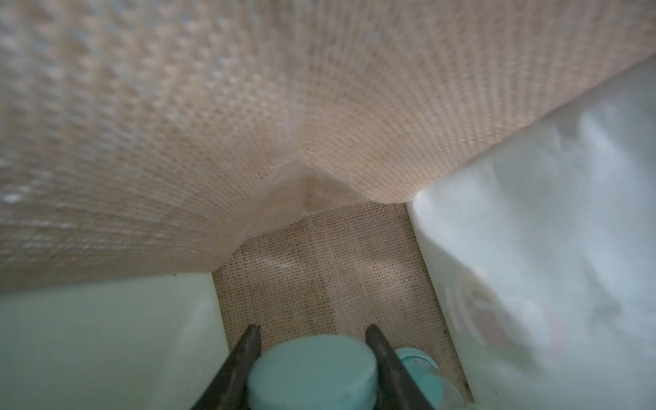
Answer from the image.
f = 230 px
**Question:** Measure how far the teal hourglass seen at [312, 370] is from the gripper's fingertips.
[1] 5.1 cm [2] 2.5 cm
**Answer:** [2] 2.5 cm

